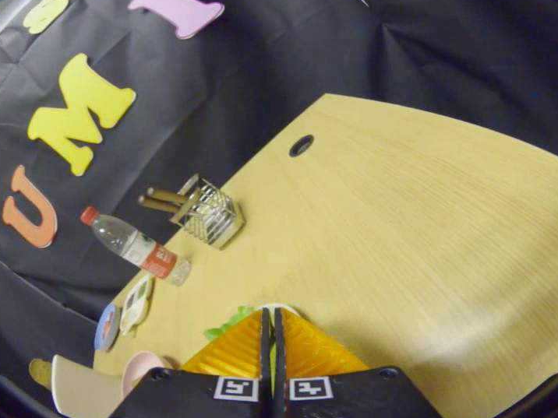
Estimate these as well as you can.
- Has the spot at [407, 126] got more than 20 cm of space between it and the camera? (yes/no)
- yes
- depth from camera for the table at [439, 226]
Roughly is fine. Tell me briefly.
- Somewhere near 18 cm.
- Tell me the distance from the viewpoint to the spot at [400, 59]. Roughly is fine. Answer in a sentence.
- I'd estimate 55 cm.
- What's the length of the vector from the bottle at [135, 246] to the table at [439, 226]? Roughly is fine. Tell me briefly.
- Somewhere around 44 cm.
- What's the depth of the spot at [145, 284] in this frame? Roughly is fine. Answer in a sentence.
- The camera is 55 cm from the spot at [145, 284].
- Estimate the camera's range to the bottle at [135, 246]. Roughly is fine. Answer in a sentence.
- The depth is 38 cm.
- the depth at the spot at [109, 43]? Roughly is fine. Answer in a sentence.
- That's 45 cm.
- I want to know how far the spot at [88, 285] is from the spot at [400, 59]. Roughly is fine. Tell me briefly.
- Around 152 cm, point to point.
